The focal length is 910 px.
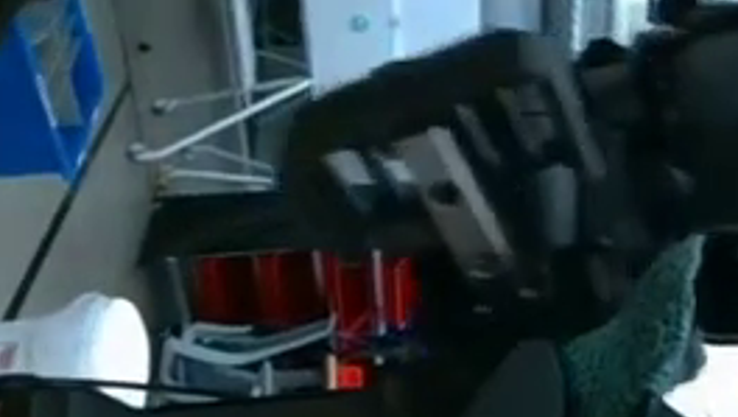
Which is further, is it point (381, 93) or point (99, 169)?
point (99, 169)

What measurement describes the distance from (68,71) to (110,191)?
2.170 m

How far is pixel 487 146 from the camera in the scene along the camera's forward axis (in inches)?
6.87

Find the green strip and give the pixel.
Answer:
(655, 351)

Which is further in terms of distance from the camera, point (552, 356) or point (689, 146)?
point (689, 146)

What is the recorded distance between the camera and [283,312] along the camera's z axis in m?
4.442

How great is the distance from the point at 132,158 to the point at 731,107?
455.2 cm

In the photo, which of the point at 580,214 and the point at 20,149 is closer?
the point at 580,214

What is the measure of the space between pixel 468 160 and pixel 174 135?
4.929m

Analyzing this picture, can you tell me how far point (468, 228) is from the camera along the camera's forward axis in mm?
177

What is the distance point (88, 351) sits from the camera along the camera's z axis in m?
1.915

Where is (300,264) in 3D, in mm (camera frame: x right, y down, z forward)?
(-316, 274, 4465)

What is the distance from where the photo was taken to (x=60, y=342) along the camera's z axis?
1926 millimetres

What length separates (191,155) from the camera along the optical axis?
16.487ft

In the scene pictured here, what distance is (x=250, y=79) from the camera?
4897 mm

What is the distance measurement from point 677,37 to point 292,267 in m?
4.243

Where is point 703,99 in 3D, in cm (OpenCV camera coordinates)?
(9.1, -3.0, 23.7)

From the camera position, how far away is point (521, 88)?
16.0 centimetres
